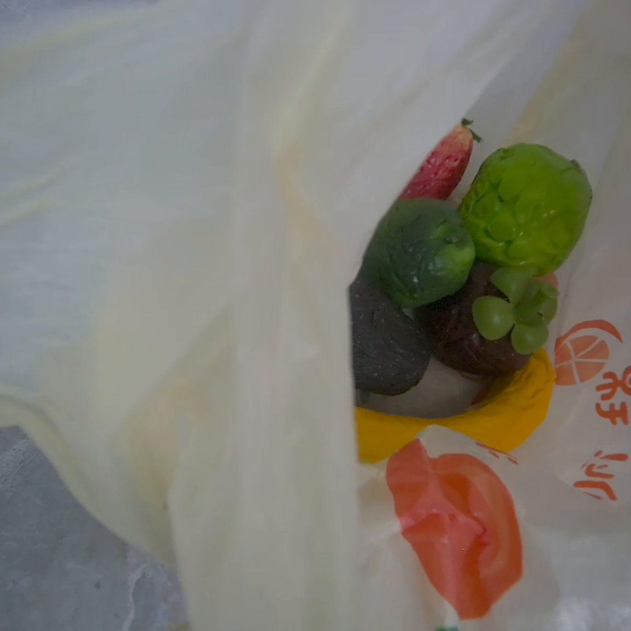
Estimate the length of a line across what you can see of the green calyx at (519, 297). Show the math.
Actual span: about 3.9 cm
Endpoints: (503, 337), (531, 269)
Span in the image = sqrt((531 - 503)^2 + (337 - 269)^2) = 74 px
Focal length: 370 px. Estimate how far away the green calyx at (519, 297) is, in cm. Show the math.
Depth = focal length * actual span / span in the image = 370 * 3.9 / 74 = 19.5 cm
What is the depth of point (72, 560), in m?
0.167
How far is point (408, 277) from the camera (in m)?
0.181
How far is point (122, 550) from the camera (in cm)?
17.1
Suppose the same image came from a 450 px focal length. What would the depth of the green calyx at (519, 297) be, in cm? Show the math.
Depth = focal length * actual span / span in the image = 450 * 3.9 / 74 = 23.7 cm
